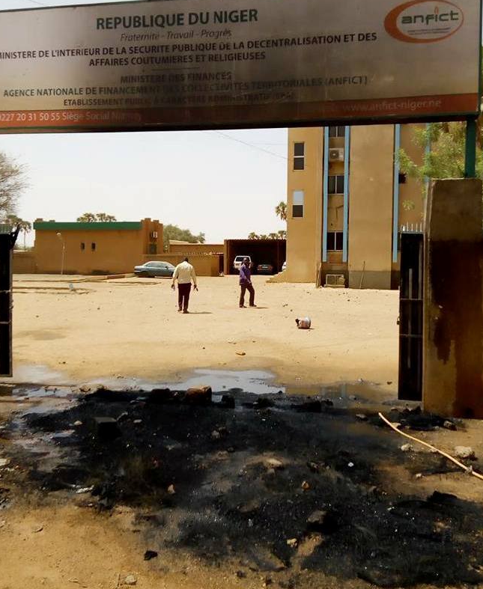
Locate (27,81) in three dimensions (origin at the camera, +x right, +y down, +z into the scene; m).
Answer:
(-2.88, -2.86, 7.79)

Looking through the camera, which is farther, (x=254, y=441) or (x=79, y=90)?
(x=79, y=90)

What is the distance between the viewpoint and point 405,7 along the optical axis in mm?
6856

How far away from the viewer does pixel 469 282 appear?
664 cm

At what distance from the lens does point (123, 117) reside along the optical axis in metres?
7.58

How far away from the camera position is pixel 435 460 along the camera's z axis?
17.3ft

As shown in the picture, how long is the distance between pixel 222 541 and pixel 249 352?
303 inches

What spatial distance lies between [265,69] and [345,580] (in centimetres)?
596

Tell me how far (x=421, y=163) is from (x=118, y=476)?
113ft

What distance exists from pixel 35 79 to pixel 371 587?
731 cm

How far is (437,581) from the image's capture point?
3248 millimetres

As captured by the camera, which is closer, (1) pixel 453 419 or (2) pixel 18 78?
(1) pixel 453 419

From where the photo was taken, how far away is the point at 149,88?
7.50 metres

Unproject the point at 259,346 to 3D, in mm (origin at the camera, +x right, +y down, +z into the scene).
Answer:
(379, 1108, 12096)

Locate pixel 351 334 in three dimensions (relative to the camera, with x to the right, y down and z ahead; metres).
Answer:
(2.66, 0.98, 13.83)

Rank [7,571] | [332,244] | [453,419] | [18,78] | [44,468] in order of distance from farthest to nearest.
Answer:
[332,244], [18,78], [453,419], [44,468], [7,571]

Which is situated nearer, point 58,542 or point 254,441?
point 58,542

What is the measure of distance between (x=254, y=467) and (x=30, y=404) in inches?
141

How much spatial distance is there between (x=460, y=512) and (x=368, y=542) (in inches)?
35.7

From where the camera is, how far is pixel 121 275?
155 feet

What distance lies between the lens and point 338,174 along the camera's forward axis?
37.3 meters

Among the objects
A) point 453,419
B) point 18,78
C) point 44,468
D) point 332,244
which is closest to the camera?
point 44,468

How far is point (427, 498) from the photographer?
439 cm
